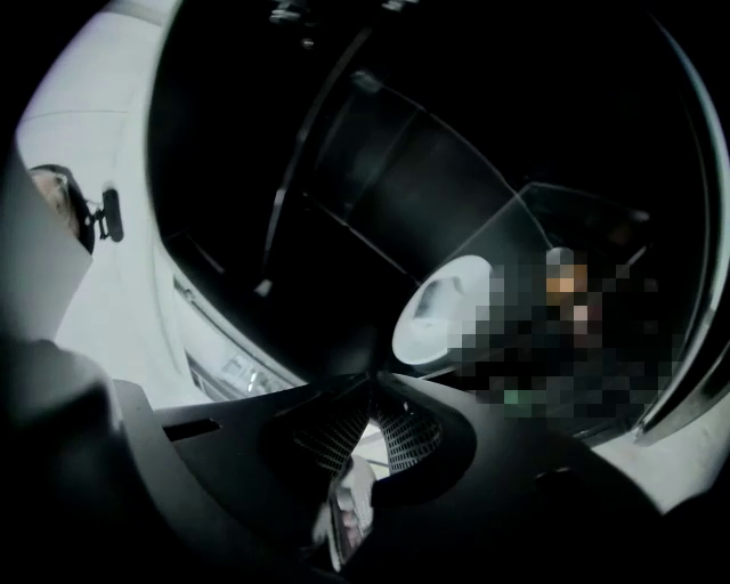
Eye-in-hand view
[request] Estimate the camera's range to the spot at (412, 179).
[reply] about 0.255m
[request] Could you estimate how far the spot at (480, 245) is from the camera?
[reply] about 0.247m
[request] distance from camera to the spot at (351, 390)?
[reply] about 0.084m
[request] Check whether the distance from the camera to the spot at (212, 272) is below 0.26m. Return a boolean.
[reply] true
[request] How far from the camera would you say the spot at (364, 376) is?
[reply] about 0.098m
